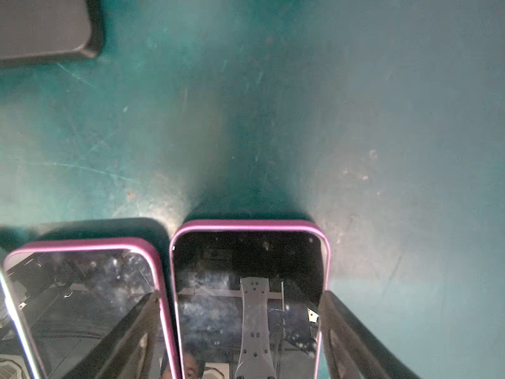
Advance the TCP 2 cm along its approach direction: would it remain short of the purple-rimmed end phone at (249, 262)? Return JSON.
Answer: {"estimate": false}
